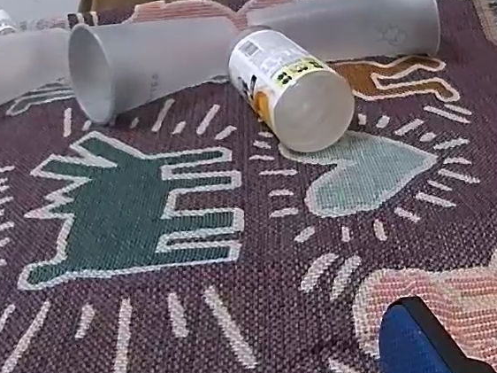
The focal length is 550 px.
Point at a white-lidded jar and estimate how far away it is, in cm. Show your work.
Pixel: (294, 92)
Endpoints: (260, 117), (318, 59)
Span in the image = sqrt((318 - 260)^2 + (117 - 59)^2) = 82 px
Physical span ≈ 5.5 cm
Distance = focal length * physical span / span in the image = 550 * 5.5 / 82 = 36.9 cm
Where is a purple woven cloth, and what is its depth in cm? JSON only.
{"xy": [172, 292], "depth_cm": 27.4}
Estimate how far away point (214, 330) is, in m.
0.25
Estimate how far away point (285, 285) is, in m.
0.27
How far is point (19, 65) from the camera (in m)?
0.52
